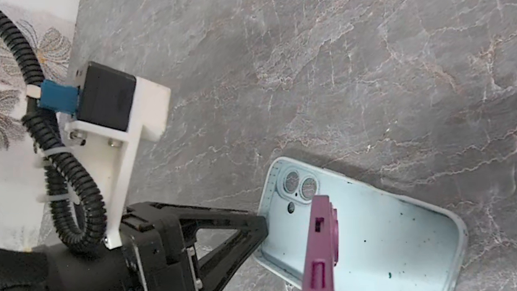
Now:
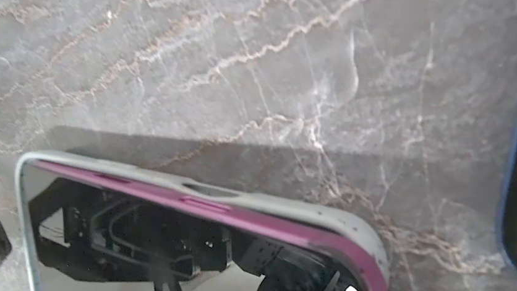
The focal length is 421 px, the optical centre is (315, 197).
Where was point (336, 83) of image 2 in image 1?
[504, 187]
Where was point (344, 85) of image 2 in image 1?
[508, 189]
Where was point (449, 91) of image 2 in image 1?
out of view
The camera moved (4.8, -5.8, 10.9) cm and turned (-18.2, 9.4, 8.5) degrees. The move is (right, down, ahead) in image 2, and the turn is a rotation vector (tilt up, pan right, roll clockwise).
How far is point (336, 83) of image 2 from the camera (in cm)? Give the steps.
Match in image 1: (504, 187)
Lens distortion: small, but non-square pixels can throw off triangulation
Estimated depth ≈ 10.1 cm
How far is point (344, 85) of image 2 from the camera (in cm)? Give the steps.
Match in image 1: (508, 189)
Lens distortion: small, but non-square pixels can throw off triangulation
Estimated depth ≈ 10.0 cm
